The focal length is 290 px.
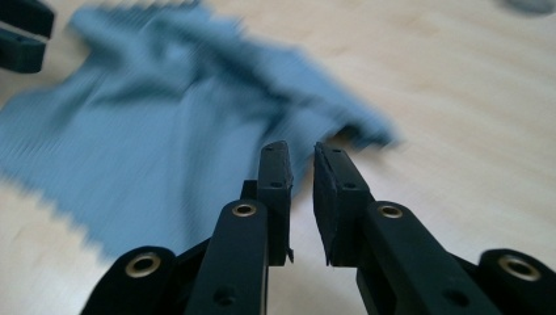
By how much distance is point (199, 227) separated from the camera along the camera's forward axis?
0.474ft

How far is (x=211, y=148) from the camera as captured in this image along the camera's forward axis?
173 millimetres

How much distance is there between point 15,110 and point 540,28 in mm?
397

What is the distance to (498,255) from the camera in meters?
0.061

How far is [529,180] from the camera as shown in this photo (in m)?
0.160

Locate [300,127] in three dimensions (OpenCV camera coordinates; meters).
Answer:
(0.013, -0.017, 0.164)

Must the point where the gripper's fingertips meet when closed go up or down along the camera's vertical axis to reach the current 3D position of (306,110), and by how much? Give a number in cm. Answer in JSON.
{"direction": "up", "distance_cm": 3.4}

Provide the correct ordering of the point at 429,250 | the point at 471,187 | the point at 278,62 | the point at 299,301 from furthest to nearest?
the point at 278,62 → the point at 471,187 → the point at 299,301 → the point at 429,250

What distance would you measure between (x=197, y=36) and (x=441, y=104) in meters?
0.165

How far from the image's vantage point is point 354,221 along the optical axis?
76mm

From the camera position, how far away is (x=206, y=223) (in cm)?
14.6

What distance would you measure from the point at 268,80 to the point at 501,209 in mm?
150

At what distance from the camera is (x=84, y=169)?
0.169 meters

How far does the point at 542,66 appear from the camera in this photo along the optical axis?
0.206 metres

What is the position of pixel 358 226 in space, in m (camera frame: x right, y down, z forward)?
(0.022, 0.018, 0.076)

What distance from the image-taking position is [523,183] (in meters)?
0.159

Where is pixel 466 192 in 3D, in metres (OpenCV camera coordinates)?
(0.105, 0.019, 0.157)

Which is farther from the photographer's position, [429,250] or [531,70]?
[531,70]

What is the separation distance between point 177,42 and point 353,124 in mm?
121

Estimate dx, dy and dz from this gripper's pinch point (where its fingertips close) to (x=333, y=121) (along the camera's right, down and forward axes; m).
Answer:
(0.024, -0.027, 0.053)

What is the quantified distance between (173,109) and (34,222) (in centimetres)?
10.0

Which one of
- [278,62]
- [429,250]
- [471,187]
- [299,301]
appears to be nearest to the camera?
[429,250]

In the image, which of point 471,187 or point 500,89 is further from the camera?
point 500,89

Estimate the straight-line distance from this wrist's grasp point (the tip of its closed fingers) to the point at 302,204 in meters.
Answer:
0.047

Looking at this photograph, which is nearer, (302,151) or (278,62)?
(302,151)

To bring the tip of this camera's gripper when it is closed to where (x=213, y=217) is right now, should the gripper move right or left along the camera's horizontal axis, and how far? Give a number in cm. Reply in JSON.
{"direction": "left", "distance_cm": 4.2}
